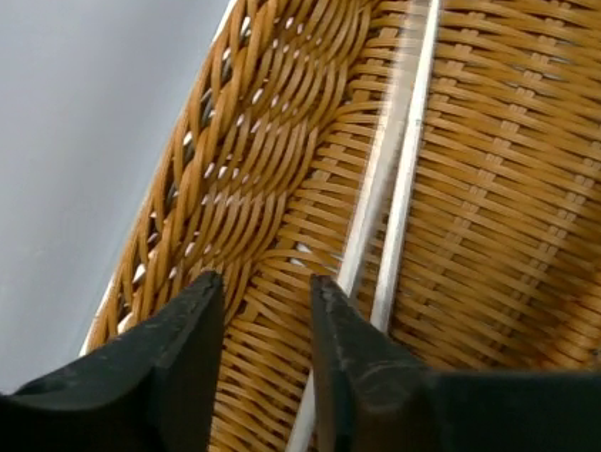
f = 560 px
<question>40 centimeters — is pixel x=586, y=186 closer than that to the camera? (yes/no)</question>
<answer>yes</answer>
<question>At what distance from the camera does pixel x=4, y=20 appear, in cm?</question>
<answer>22 centimeters</answer>
<question>How far does pixel x=520, y=274 lie from the point of view of this shot, in cm?</question>
<answer>18 centimeters</answer>
<question>nearer the camera? pixel x=163, y=385 or pixel x=422, y=42</question>
<answer>pixel x=163, y=385</answer>
<question>Is pixel x=98, y=283 in excess of 20 centimeters from the lens? (yes/no)</question>
<answer>yes</answer>
<question>So how far away from us is pixel x=69, y=244 in this picture, in cm?</question>
<answer>29 centimeters</answer>
